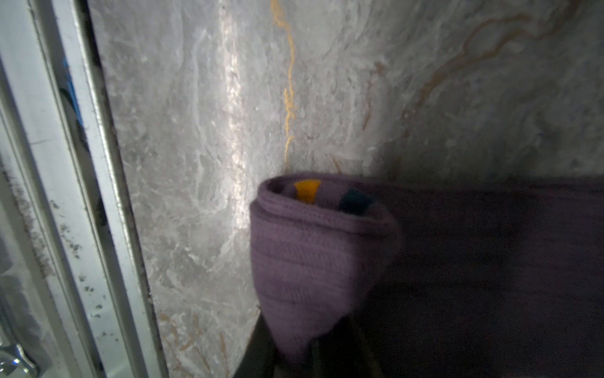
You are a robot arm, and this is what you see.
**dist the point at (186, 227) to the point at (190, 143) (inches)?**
1.5 in

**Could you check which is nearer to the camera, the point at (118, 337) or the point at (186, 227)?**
The point at (186, 227)

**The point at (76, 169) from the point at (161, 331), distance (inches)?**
3.7 in

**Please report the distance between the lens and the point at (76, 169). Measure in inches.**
3.8 in

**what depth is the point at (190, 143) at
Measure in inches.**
3.5 in

